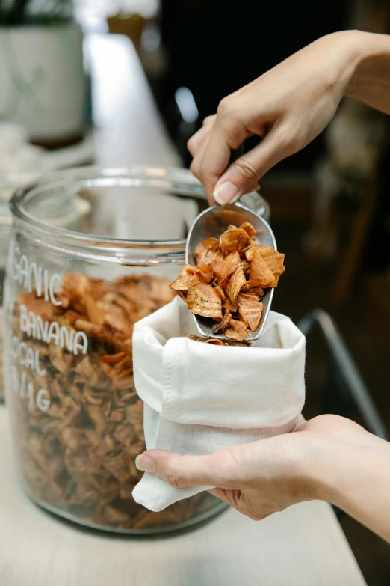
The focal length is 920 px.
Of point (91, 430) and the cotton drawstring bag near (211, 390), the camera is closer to the cotton drawstring bag near (211, 390).
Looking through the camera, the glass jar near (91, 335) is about 70.4 cm away.
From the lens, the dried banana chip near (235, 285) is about 65.6 cm away.
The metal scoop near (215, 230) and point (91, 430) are 18.7 cm apart.
